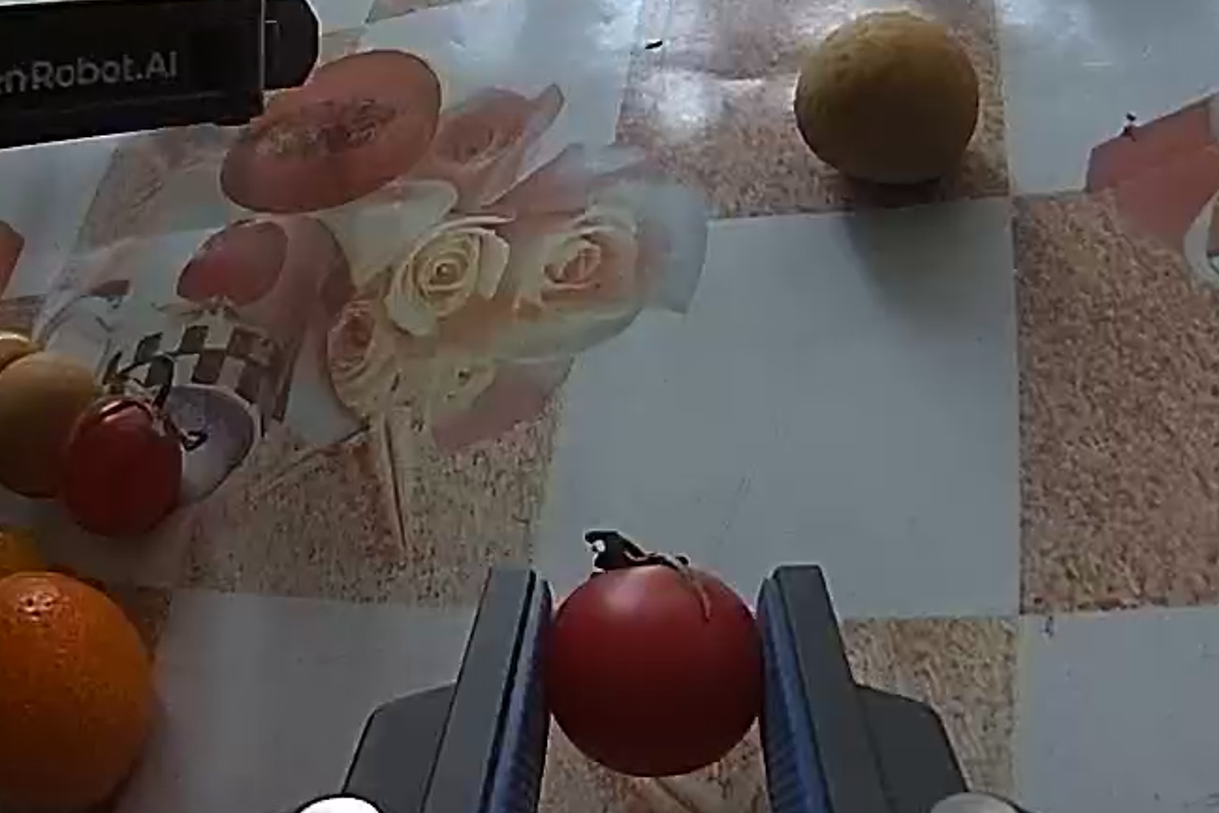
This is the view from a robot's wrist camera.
Query: In the camera image, the red tomato seen at (651, 667) is absent from which side of the yellowish round fruit seen at (888, 96): right or left?
[a] left
[b] right
Result: b
Query: On a slide of this picture viewed from its reverse side, which way from the red tomato seen at (651, 667) is the yellowish round fruit seen at (888, 96), right or left?
[a] left
[b] right
Result: a
Query: If this scene were split into depth-ordered layers for compositing, would the layer for the yellowish round fruit seen at (888, 96) sit above the layer for the red tomato seen at (651, 667)?
[a] no
[b] yes
Result: a
Query: If a depth cutoff kept only the closer of the red tomato seen at (651, 667) and the yellowish round fruit seen at (888, 96), would the red tomato seen at (651, 667) be kept?
[a] yes
[b] no
Result: a
